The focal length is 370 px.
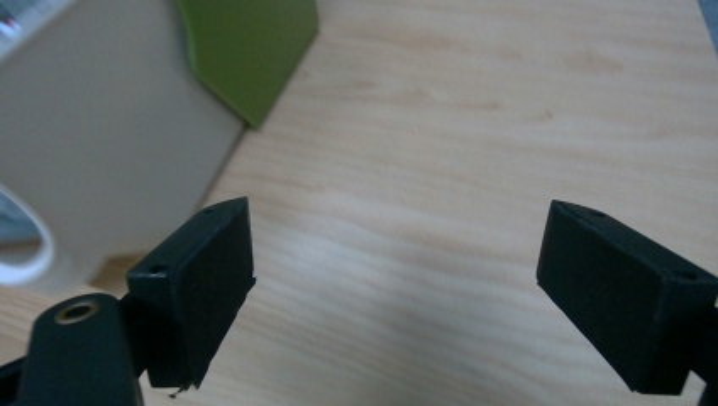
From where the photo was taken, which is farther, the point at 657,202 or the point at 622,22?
the point at 622,22

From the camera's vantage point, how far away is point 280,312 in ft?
0.555

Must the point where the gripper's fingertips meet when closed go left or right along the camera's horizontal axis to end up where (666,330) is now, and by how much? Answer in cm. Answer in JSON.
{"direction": "right", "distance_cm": 4.2}

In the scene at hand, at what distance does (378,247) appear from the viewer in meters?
0.185

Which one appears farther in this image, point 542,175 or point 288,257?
point 542,175

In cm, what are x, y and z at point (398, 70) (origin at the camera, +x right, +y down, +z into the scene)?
(2.9, -9.6, 26.6)

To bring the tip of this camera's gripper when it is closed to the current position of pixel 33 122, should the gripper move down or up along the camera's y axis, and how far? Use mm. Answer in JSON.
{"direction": "up", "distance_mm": 30}

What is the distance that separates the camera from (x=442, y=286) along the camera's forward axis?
17.2 centimetres

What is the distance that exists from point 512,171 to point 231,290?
177 mm

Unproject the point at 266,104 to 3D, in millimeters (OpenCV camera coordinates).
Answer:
(-59, -63, 236)

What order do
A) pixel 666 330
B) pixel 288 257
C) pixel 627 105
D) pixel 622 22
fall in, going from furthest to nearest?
pixel 622 22, pixel 627 105, pixel 288 257, pixel 666 330

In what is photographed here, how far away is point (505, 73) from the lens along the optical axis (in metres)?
0.258

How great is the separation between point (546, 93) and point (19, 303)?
0.321 m

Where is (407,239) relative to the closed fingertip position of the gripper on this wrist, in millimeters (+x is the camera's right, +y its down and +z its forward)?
(16, 12, 75)

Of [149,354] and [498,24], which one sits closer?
[149,354]

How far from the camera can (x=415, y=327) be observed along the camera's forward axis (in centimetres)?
16.2

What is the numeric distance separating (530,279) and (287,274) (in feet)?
0.380

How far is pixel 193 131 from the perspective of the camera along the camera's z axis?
0.600 feet

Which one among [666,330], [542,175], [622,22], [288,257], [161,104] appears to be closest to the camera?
[666,330]

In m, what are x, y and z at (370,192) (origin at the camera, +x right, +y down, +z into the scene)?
(0.006, -0.006, 0.205)

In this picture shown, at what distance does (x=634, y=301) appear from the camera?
6.5 centimetres

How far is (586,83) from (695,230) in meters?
0.116

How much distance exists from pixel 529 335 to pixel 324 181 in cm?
12.8

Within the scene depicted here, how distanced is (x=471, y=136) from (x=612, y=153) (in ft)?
0.264

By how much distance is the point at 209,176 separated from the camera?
20.6 cm

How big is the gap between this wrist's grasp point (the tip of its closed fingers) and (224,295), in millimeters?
53

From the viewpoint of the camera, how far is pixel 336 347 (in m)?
0.159
